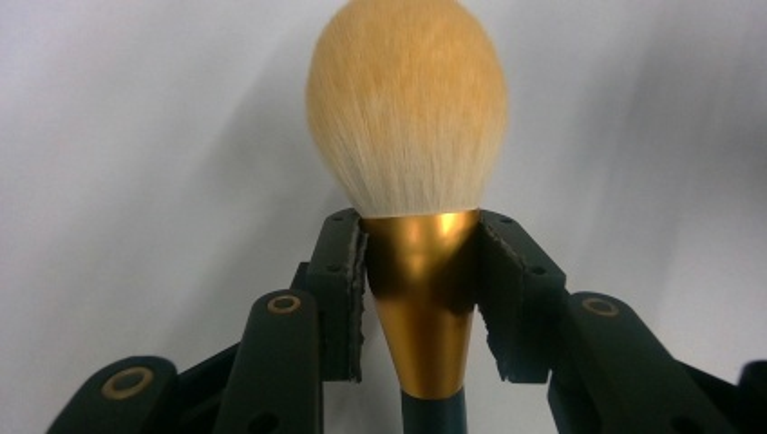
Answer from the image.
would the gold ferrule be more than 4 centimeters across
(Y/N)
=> N
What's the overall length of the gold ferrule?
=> About 3.9 centimeters
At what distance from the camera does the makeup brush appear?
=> About 6.9 centimeters
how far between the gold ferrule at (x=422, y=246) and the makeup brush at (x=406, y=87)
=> About 3.1 centimeters
